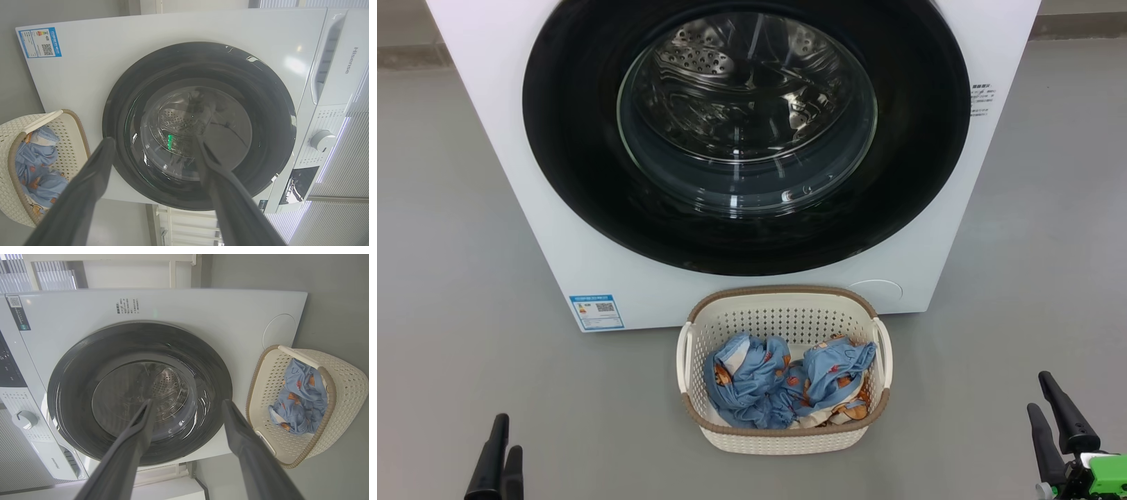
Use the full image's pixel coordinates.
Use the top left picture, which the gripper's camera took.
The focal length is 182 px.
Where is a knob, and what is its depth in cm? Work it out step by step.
Pixel: (323, 141)
Endpoints: (316, 149), (330, 132)
Span in the image = sqrt((330 - 316)^2 + (149 - 132)^2) = 22 px
Actual span ≈ 5.3 cm
Depth = focal length * actual span / span in the image = 182 * 5.3 / 22 = 43.8 cm
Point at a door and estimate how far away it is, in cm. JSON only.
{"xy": [129, 102], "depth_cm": 44.2}
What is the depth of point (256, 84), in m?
0.386
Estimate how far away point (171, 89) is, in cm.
44.8
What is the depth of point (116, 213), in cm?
114.0
